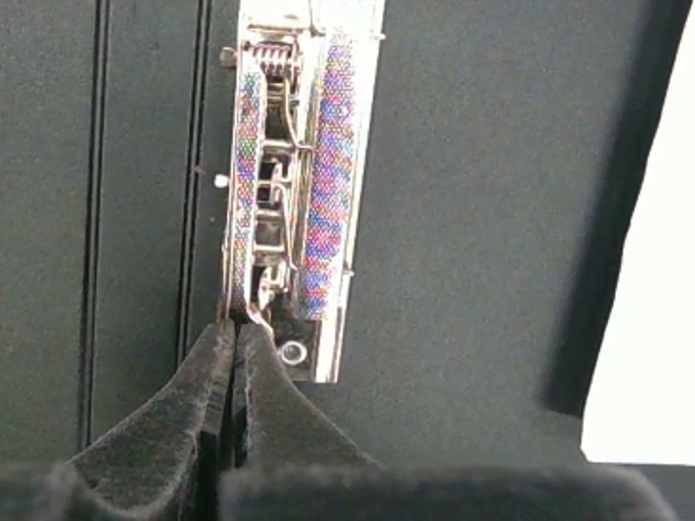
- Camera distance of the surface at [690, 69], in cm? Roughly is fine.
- 16 cm
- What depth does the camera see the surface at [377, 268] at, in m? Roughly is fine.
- 0.16 m
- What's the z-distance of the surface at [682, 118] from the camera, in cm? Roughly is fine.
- 17 cm
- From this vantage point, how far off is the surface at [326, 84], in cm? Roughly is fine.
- 14 cm
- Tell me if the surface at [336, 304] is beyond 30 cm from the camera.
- no
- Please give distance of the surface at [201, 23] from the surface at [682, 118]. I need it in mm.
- 105 mm
